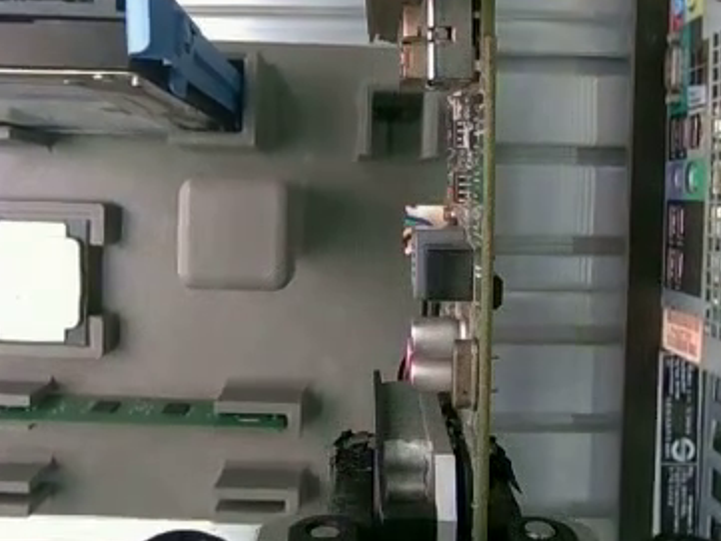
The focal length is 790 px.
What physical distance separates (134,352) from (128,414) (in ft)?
0.096

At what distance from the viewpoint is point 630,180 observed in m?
0.325

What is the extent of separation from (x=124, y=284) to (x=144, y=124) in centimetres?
8.3

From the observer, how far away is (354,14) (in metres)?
0.337

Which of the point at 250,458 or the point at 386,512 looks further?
the point at 250,458

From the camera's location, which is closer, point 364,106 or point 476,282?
point 476,282

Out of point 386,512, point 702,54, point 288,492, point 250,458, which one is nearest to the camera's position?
point 386,512

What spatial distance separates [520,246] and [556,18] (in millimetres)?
101

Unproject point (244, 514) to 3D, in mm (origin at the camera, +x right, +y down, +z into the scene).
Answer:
(-47, 100, 329)

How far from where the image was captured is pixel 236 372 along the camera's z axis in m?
0.346

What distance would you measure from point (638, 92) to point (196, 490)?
0.254 m

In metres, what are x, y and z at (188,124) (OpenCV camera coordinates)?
(-0.063, -0.053, 0.287)

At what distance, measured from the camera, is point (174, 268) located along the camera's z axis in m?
0.342

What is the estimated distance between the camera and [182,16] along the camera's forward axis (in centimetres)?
19.5

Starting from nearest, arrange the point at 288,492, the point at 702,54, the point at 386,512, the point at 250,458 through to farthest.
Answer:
the point at 386,512, the point at 702,54, the point at 288,492, the point at 250,458

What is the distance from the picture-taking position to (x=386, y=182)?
338mm

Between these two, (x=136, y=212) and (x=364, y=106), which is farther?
(x=136, y=212)

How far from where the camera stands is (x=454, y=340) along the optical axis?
0.456 ft

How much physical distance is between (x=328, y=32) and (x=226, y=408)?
0.165m

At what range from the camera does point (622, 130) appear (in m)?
0.340

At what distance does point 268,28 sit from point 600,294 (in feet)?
0.612

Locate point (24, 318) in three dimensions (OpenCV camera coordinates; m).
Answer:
(-0.139, 0.020, 0.329)

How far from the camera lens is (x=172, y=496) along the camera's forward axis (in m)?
0.349
